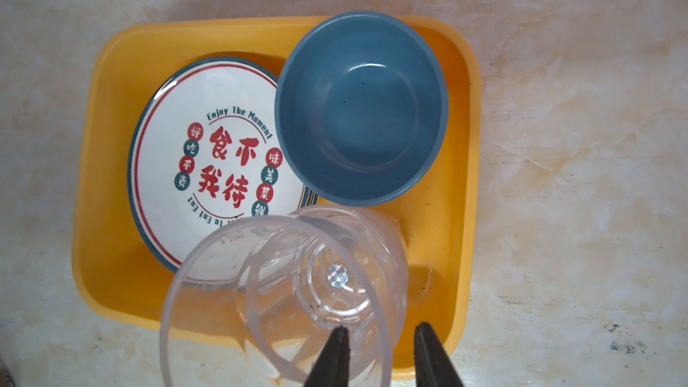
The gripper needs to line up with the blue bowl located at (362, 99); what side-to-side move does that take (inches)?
Left by 0.5 inches

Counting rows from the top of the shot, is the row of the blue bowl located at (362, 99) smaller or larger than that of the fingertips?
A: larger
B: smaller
B: smaller

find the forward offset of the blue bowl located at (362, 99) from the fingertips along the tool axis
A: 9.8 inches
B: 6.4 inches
B: 6.4 inches

